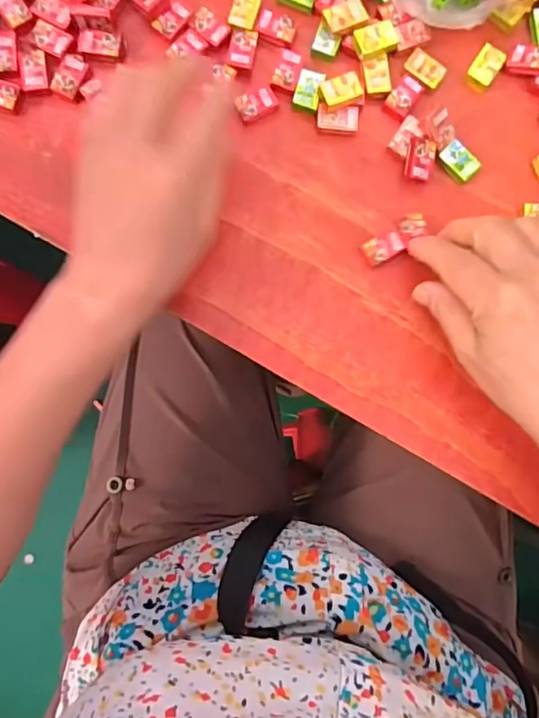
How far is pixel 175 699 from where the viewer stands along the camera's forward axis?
0.228 metres

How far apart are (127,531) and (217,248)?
22.6cm

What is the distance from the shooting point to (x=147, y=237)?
262 mm

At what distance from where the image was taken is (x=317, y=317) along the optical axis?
32.9cm

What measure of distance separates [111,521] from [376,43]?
1.259 ft

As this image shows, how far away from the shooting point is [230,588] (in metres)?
0.338

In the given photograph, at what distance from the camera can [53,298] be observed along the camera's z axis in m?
0.271

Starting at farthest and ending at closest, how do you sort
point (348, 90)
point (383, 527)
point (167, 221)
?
point (383, 527)
point (348, 90)
point (167, 221)

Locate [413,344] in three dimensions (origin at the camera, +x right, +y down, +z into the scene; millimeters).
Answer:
(92, -9, 331)

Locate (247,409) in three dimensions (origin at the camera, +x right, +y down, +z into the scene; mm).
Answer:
(-17, 40, 412)

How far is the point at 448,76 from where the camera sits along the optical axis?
337mm

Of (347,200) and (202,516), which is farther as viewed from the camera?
(202,516)

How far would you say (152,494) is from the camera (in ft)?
1.306

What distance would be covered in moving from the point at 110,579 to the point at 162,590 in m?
0.048

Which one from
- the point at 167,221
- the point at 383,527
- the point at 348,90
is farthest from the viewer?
the point at 383,527

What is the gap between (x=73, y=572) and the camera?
0.398m

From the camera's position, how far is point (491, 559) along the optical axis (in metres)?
0.379

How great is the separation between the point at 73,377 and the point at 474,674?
322 millimetres

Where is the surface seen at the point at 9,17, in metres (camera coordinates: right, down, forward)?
(-0.164, -0.215, 0.324)

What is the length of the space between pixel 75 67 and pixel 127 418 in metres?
0.242

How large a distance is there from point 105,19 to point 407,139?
0.206 m

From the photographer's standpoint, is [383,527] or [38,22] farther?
[383,527]

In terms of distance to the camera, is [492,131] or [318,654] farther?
[492,131]
